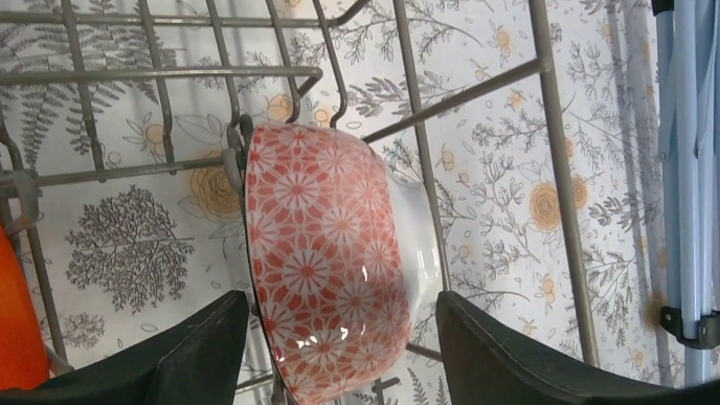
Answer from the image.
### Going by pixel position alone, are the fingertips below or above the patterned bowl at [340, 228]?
Below.

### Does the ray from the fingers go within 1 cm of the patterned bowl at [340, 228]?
No.

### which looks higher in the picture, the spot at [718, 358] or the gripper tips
The gripper tips.

